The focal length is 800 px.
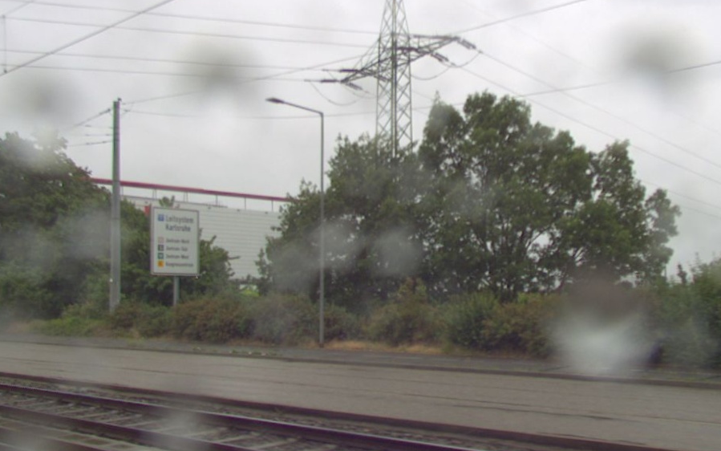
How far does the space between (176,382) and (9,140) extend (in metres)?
49.2

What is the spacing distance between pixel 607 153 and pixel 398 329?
1499 centimetres

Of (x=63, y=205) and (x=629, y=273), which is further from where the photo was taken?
(x=63, y=205)

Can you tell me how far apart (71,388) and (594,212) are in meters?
21.6

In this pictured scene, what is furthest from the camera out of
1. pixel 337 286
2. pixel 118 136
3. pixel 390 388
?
pixel 118 136

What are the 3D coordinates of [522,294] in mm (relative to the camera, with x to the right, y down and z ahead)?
(6205, 2548, 30442)

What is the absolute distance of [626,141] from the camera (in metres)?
34.8

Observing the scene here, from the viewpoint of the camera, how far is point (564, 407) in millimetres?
12926

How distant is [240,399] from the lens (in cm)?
1358

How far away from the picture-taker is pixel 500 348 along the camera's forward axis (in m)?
24.4

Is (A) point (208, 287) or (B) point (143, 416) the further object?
(A) point (208, 287)

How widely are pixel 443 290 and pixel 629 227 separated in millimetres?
9093

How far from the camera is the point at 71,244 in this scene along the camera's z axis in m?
49.8

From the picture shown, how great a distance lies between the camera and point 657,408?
12.7 metres

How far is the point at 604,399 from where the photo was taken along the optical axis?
14.5 m

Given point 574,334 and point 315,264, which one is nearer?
point 574,334

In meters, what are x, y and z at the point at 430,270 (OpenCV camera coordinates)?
(3.12, 1.97, 35.59)

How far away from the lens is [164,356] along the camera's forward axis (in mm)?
30076

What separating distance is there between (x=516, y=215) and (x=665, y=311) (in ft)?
42.0

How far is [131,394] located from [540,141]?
24073mm

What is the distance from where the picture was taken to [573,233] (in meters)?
30.6

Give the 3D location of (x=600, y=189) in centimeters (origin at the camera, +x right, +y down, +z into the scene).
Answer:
(1029, -148, 3444)

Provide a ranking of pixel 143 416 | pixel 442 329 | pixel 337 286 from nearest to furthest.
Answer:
1. pixel 143 416
2. pixel 442 329
3. pixel 337 286
